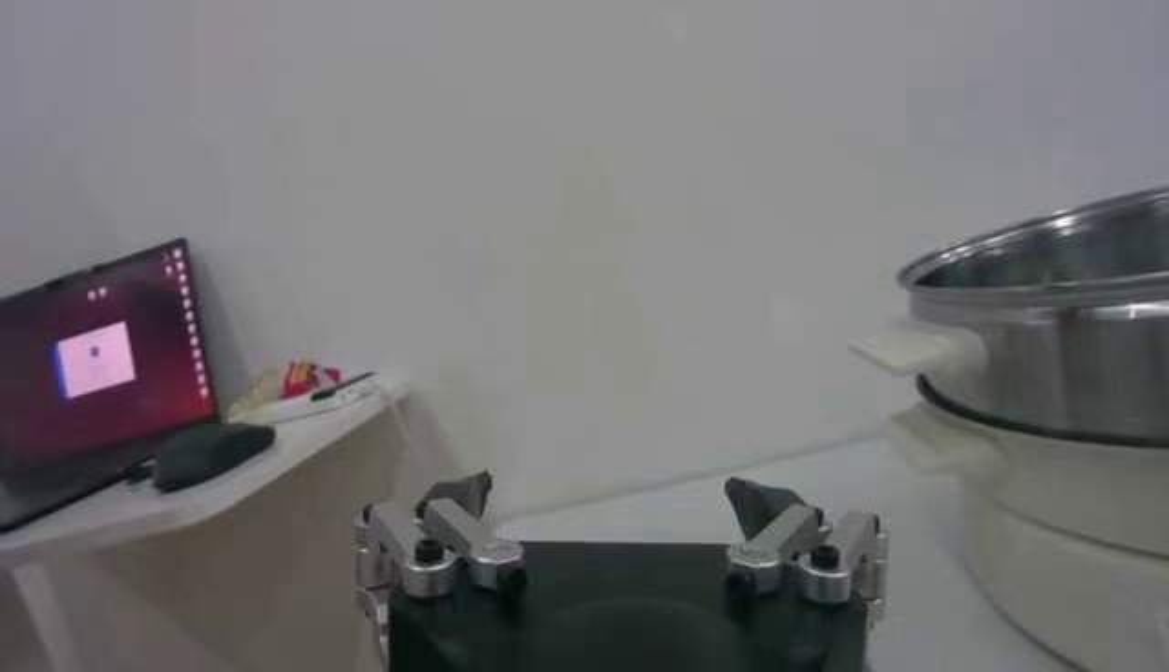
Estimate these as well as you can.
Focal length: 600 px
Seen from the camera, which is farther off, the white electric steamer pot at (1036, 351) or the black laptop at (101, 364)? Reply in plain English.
Comparing the black laptop at (101, 364) and the white electric steamer pot at (1036, 351), the more distant object is the black laptop.
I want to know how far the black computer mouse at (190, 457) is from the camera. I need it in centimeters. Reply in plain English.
The black computer mouse at (190, 457) appears at a camera distance of 45.1 centimetres.
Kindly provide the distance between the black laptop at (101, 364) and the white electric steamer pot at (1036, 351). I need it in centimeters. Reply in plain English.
The real-world distance between the black laptop at (101, 364) and the white electric steamer pot at (1036, 351) is approximately 95.5 centimetres.
